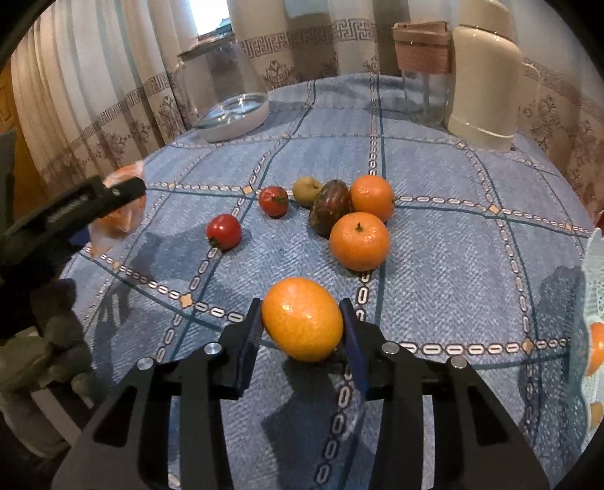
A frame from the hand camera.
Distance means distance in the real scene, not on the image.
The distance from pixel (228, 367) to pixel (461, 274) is 15 centimeters.
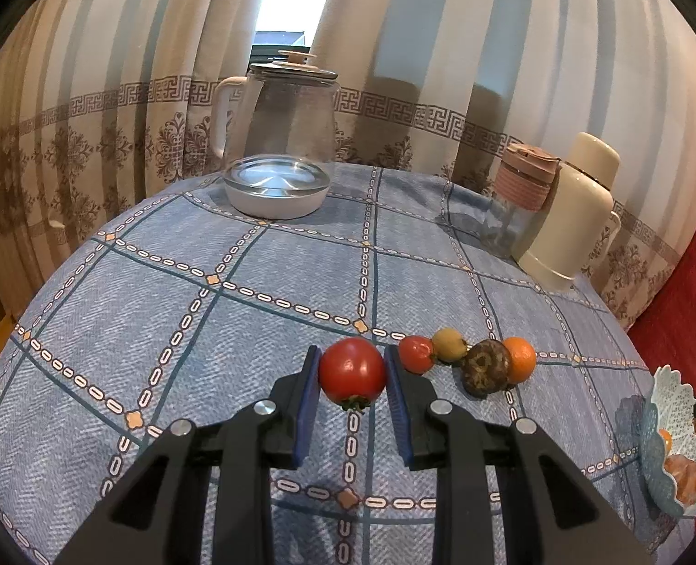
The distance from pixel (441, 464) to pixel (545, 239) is 41 centimeters.
